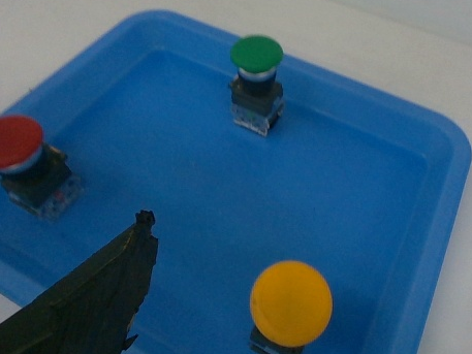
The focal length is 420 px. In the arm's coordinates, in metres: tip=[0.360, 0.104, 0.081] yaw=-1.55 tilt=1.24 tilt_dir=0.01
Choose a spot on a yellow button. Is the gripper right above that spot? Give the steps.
Yellow button: pixel (290, 303)
Spot straight below the gripper: (297, 352)
Offset right in the picture ≈ -0.004 m
Offset up in the picture ≈ 0.019 m
Picture right, in the arm's axes = (cos(yaw), sin(yaw)) = (cos(-1.55), sin(-1.55)) = (0.021, -1.000)
Picture up, in the arm's axes = (-sin(yaw), cos(yaw)) = (1.000, 0.021)
Move = offset right * picture right + offset up * picture up = -0.004 * (0.021, -1.000) + 0.019 * (1.000, 0.021) = (0.019, 0.004) m
Target = tip + move = (0.360, 0.104) + (0.019, 0.004) = (0.379, 0.108) m
Length of the move = sqrt(0.019^2 + 0.004^2) = 0.019 m
Lined up (within 0.02 m)? 0.019 < 0.02, so yes
